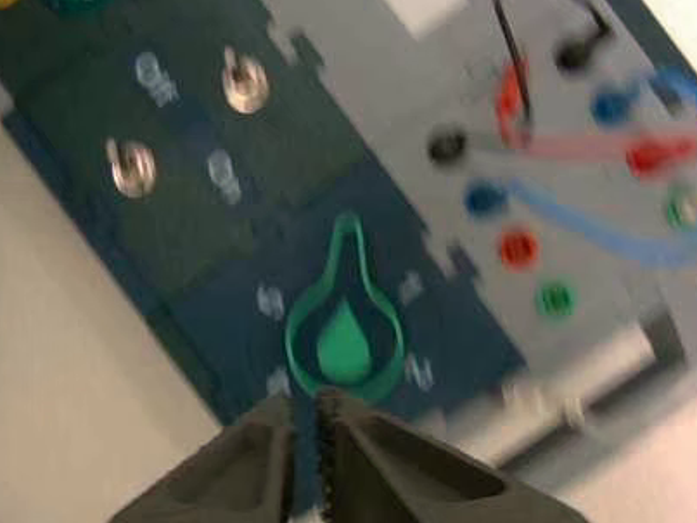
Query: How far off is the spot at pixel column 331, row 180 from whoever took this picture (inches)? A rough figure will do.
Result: 11
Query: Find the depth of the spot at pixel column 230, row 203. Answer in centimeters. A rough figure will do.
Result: 28
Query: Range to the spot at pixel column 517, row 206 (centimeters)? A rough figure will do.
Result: 28
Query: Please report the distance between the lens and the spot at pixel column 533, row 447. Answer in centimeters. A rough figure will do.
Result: 29
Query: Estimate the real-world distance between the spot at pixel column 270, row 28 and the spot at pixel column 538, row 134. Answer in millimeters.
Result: 108
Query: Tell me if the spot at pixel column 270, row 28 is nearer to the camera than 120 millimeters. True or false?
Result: False.
